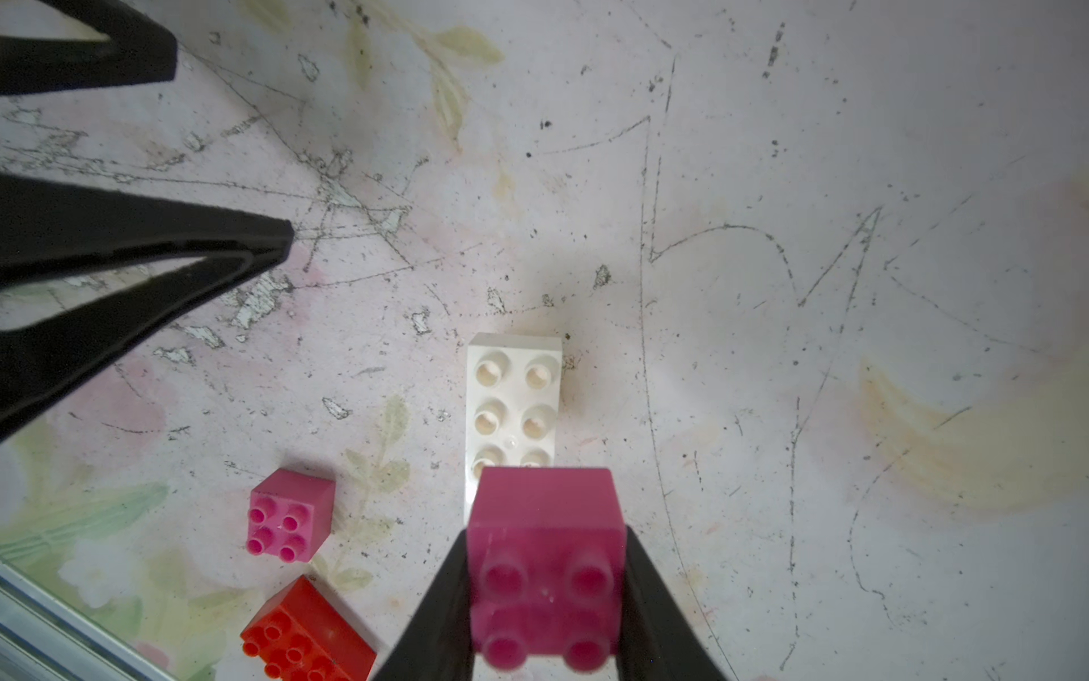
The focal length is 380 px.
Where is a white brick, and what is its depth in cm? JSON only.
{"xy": [513, 402], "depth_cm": 12.7}
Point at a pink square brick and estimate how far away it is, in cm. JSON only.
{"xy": [545, 559], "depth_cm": 7.6}
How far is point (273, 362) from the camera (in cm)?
19.1
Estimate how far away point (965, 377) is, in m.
0.180
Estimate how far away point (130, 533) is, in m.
0.213
